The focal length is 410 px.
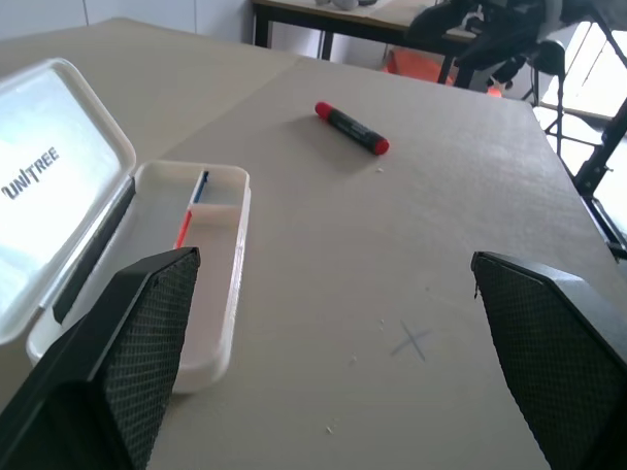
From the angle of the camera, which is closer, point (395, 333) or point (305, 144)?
point (395, 333)

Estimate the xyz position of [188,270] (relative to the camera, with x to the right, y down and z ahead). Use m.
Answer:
(-0.029, 0.008, 0.094)

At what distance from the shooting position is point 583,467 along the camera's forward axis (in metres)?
0.06

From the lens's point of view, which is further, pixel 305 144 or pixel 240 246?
pixel 305 144

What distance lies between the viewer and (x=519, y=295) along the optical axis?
3.27 inches

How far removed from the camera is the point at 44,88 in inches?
9.12

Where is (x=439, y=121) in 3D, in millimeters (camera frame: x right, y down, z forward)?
(165, -149, 535)

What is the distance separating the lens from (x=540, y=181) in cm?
41.9

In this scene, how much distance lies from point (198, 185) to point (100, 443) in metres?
0.25

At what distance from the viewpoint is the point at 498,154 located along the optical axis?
18.26 inches

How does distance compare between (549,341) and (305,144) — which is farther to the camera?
(305,144)

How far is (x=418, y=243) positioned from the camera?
11.71 inches

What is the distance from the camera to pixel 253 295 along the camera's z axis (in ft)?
0.76

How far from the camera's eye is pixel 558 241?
0.33 meters

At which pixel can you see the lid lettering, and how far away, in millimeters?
(30, 181), 212 millimeters

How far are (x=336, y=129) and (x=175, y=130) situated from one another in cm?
17.5

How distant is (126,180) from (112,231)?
1.93 inches

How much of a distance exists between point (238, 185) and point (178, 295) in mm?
240
